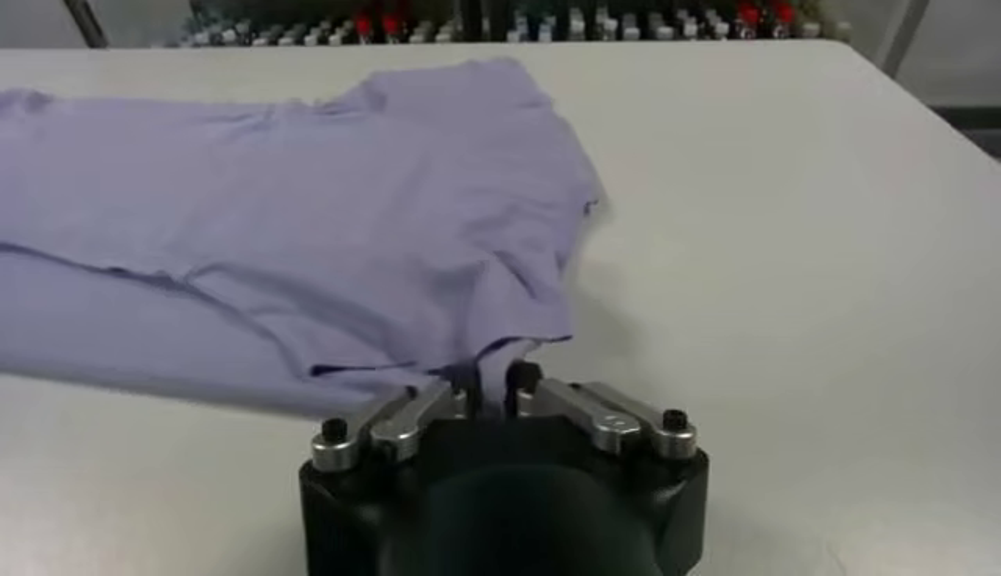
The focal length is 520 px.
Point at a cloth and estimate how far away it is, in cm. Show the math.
Location: (360, 223)
Endpoints: (18, 256), (580, 221)
Size in pixels = √((580 − 18)² + (256 − 221)²) = 563 px
Actual size ≈ 34.9 cm
Depth = focal length × actual size / size in pixels = 520 × 34.9 / 563 = 32.2 cm
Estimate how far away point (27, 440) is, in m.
0.223
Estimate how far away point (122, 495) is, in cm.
20.3
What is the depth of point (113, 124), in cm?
46.0
